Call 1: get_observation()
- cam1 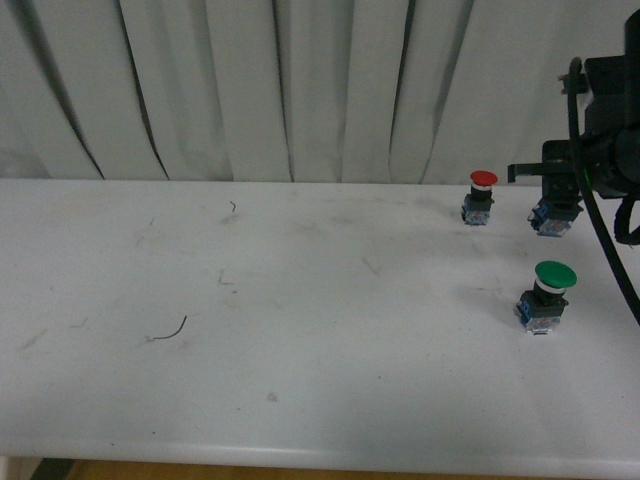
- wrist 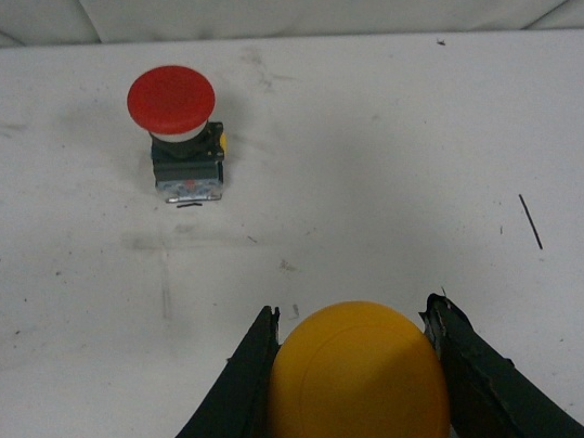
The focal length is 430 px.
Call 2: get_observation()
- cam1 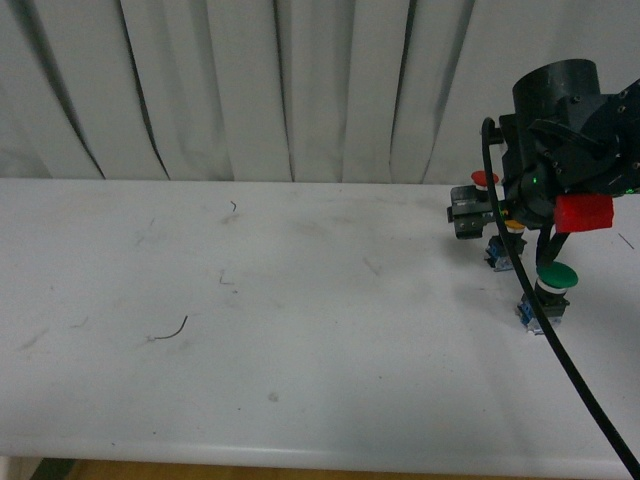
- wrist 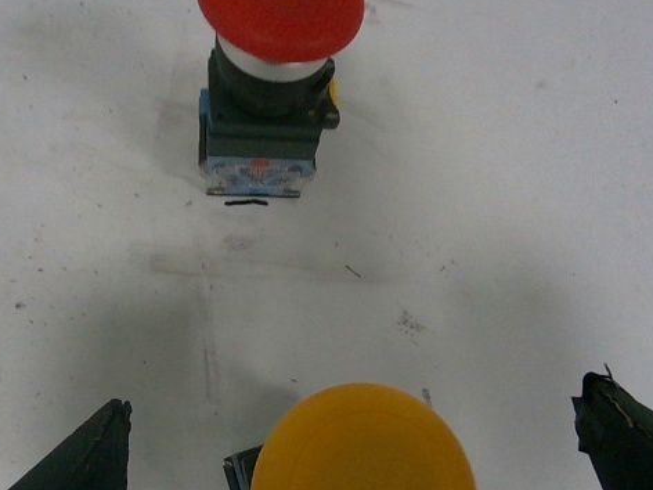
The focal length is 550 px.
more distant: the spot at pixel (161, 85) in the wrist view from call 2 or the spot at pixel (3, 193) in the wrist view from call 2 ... spot at pixel (161, 85) in the wrist view from call 2
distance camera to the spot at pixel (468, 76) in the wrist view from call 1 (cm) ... 30.9
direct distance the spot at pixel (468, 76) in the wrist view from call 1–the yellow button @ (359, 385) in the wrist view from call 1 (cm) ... 29.2
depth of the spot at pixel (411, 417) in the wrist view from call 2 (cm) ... 9.2
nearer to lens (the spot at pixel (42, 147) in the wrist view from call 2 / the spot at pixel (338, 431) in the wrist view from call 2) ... spot at pixel (338, 431) in the wrist view from call 2
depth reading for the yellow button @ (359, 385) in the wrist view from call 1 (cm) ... 7.7
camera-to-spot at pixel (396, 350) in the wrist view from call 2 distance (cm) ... 17.7
